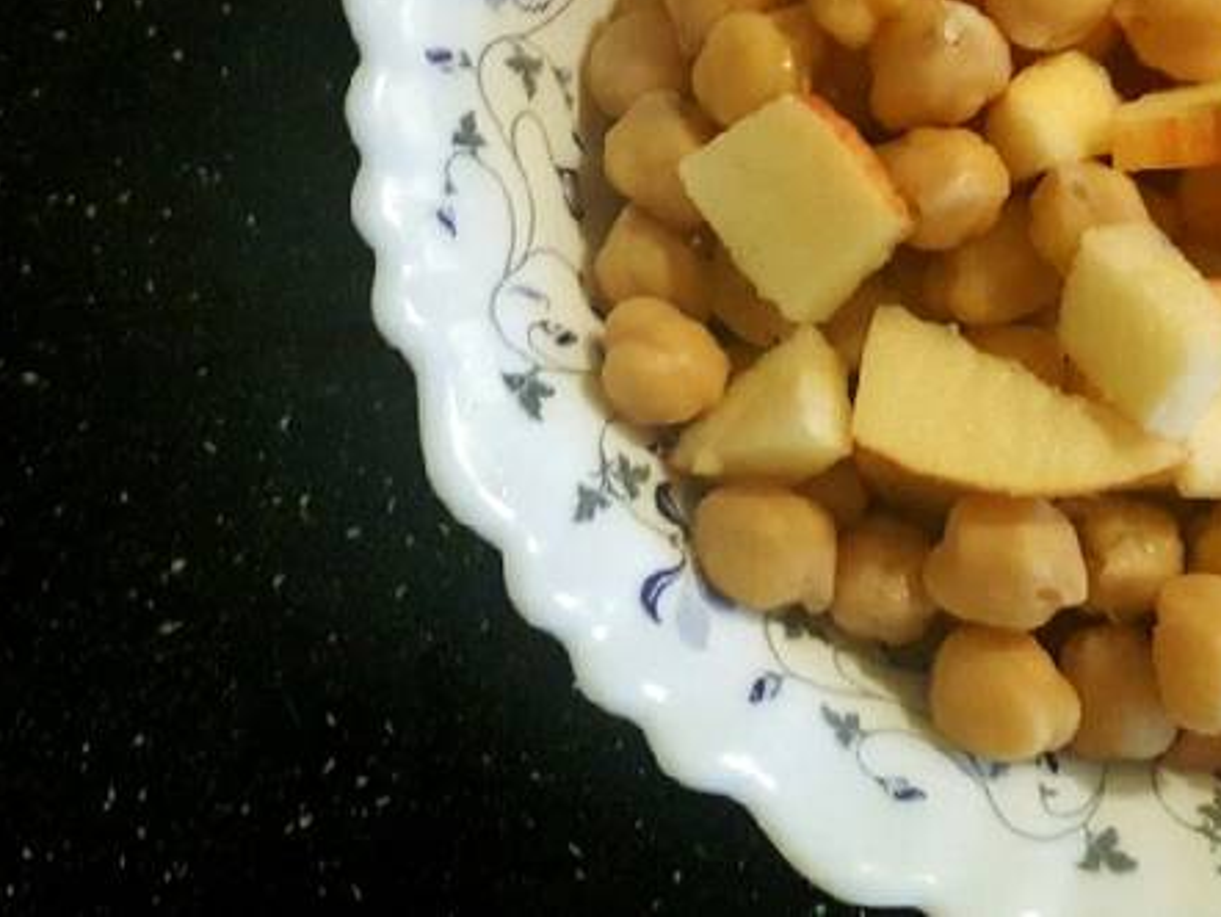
Q: what length is the apple chunk located at (990, 418)
Tell me briefly.
A: It's about 2.9 cm long.
